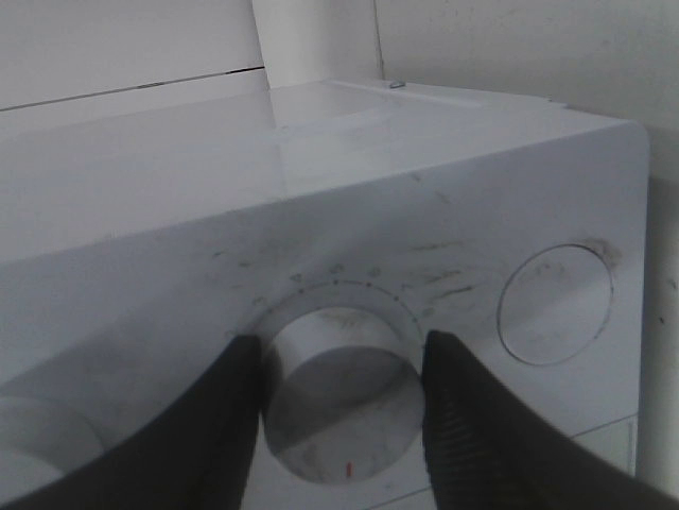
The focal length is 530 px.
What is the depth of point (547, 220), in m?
0.136
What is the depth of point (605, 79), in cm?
17.3
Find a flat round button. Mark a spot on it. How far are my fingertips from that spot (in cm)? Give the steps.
Where the fingertips would meet: at (339, 372), depth ≈ 12.0 cm
Flat round button: at (555, 305), depth ≈ 14.4 cm
Forward = object depth − fingertip depth = 14.4 − 12.0 = 2.4 cm
Right of the fingertips ≈ 5.8 cm
Down from the fingertips ≈ -1.2 cm
Straight-line distance = √(forward² + right² + down²) = √(2.4² + 5.8² + (-1.2)²) = 6.4 cm
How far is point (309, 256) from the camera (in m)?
0.121
